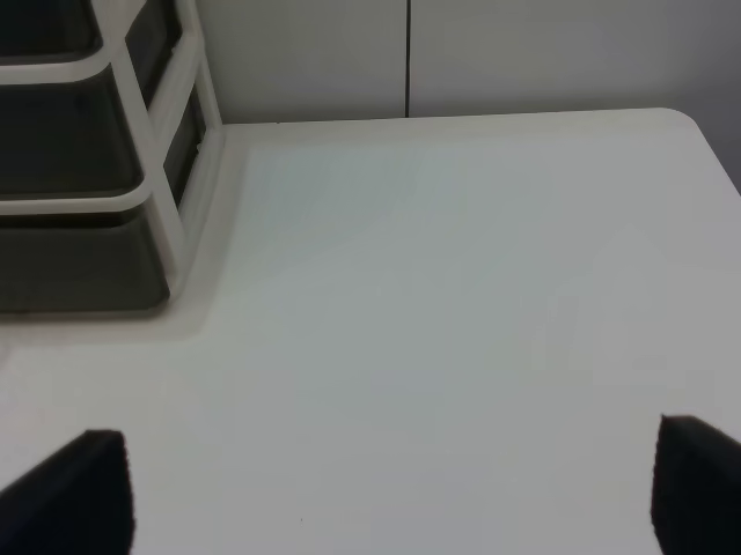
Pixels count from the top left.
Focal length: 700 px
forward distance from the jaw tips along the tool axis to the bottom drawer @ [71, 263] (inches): 12.9
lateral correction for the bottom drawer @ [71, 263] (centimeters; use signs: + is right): -18.4
